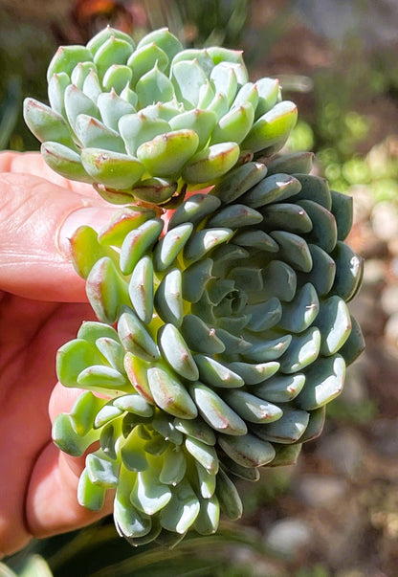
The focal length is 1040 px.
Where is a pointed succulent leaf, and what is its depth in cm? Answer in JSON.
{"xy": [143, 289], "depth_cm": 19.0}
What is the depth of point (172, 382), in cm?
19.4
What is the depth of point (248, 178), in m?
0.199
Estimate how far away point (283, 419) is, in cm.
20.4
